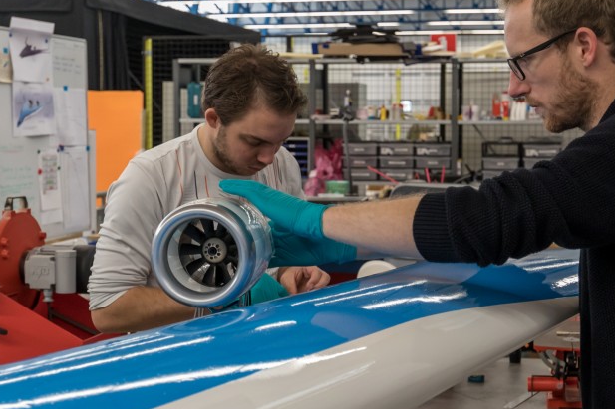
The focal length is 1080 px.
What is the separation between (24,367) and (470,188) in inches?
26.6

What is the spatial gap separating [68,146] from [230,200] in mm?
5497

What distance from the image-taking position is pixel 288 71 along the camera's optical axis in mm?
2532

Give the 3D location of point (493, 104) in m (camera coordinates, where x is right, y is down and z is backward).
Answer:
(1.60, -0.85, -9.43)

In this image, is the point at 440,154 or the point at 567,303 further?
the point at 440,154

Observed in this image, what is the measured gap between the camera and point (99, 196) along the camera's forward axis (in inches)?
341

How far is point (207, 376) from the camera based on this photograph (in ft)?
4.27

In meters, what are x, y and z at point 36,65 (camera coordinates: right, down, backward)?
(-1.61, -0.82, -6.45)

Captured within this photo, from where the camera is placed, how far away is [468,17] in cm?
2790

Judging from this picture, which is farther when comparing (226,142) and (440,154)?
(440,154)

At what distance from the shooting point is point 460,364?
1.83 metres

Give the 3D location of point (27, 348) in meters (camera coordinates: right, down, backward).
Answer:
(-1.04, 0.53, -3.97)

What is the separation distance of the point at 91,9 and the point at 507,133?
4.12 meters

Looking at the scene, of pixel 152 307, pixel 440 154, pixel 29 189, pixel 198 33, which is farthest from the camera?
pixel 198 33

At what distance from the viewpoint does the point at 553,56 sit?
66.7 inches

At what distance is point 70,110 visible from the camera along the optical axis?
7112 mm

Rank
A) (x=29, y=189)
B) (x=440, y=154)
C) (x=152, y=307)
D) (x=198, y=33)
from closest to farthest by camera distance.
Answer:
(x=152, y=307), (x=29, y=189), (x=440, y=154), (x=198, y=33)

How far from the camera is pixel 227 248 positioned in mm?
1745

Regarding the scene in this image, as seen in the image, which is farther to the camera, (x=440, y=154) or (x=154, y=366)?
(x=440, y=154)

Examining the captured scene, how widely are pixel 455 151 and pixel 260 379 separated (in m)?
7.64

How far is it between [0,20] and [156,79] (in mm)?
1678

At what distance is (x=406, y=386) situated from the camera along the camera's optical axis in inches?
65.6

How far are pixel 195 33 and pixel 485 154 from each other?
5.32 m
